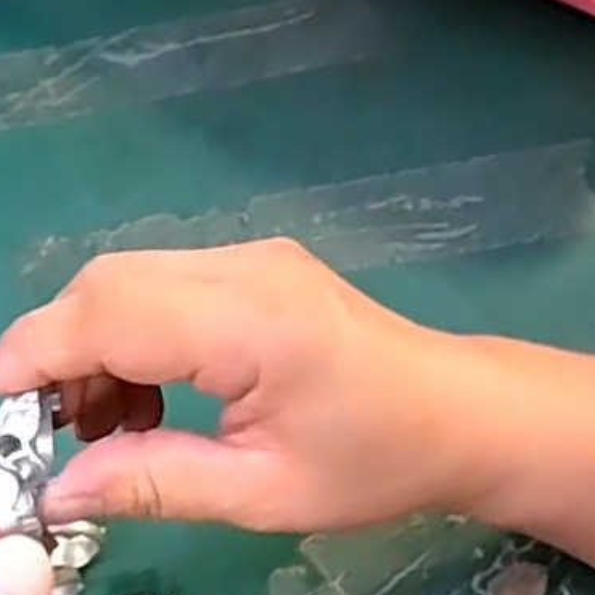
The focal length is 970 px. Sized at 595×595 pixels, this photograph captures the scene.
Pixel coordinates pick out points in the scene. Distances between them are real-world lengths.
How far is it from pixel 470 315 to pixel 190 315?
18.3cm

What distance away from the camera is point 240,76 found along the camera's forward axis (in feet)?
1.393

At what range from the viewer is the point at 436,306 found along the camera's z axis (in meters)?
0.374

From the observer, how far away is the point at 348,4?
1.451ft

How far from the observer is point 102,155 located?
1.310ft

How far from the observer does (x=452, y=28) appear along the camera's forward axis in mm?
437

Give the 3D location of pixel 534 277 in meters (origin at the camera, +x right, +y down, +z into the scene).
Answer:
(0.092, -0.008, 0.376)

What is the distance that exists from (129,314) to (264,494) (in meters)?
0.054

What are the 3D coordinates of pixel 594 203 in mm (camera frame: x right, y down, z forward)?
(120, -38, 391)

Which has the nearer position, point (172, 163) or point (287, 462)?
point (287, 462)

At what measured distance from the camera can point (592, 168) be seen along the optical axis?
0.400 meters

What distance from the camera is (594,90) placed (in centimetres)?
42.1

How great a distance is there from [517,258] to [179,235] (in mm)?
132

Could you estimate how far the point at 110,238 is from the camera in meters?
0.376

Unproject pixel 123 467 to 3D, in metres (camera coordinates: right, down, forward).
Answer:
(-0.040, 0.039, 0.226)

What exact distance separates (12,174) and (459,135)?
0.187m

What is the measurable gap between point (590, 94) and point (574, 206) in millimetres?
62

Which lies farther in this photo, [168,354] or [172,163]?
[172,163]

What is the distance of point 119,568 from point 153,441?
0.102m

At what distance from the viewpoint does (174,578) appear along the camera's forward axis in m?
0.315
